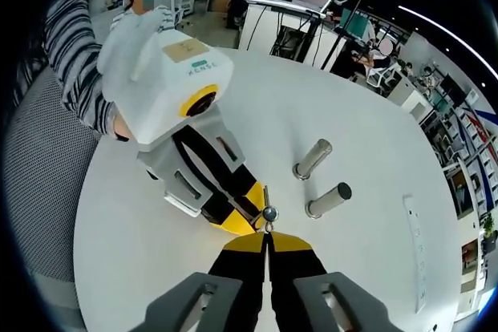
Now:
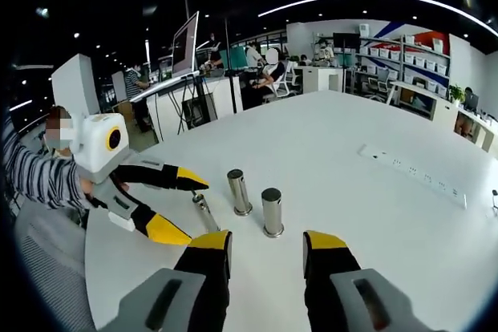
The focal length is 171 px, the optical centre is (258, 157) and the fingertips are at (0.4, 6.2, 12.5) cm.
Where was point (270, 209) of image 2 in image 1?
[331, 199]
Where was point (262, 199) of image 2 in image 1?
[335, 189]
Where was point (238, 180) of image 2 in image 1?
[323, 153]
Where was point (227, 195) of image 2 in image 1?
[296, 145]
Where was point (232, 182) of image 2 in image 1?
[319, 150]
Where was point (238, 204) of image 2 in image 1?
[302, 166]
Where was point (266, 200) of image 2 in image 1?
[338, 192]
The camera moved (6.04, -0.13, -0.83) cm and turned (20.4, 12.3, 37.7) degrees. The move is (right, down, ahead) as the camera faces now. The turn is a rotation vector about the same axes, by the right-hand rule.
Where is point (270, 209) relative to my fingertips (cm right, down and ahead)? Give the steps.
In image 1: (331, 199)
Lens distortion: too large to triangulate
Depth ≈ 16.5 cm
Right of the camera ≈ 1.2 cm
Down from the camera ≈ 5.2 cm
Offset = (right, down, depth) - fingertips = (1.2, 5.2, 16.5) - (0.4, 6.2, 12.5) = (0.8, -1.0, 4.0) cm
If I closed now, would that point be between the fingertips? no
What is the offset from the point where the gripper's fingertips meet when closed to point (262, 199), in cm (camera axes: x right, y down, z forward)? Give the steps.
In image 1: (335, 189)
Lens distortion: too large to triangulate
Depth ≈ 16.5 cm
Right of the camera = (x - centre x) * depth / focal length = (262 - 258) * 16.5 / 171 = 0.4 cm
Down from the camera = (y - centre y) * depth / focal length = (199 - 157) * 16.5 / 171 = 4.1 cm
Offset = (right, down, depth) - fingertips = (0.4, 4.1, 16.5) - (0.4, 6.2, 12.5) = (0.0, -2.1, 4.0) cm
If I closed now, would that point be between the fingertips? no
